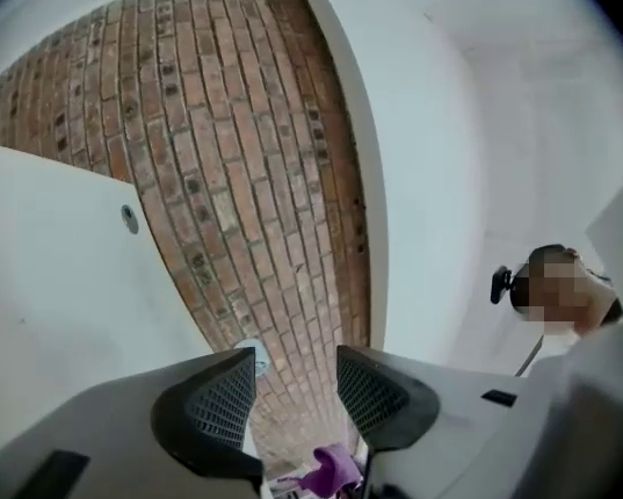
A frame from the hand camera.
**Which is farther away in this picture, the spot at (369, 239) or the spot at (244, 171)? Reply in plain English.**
It would be the spot at (369, 239).

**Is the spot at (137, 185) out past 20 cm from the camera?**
yes

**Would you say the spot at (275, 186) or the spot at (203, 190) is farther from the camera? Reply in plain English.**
Looks like the spot at (275, 186).

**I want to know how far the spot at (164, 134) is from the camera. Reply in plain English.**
32.4 cm or so.

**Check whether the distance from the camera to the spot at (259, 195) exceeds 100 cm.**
no

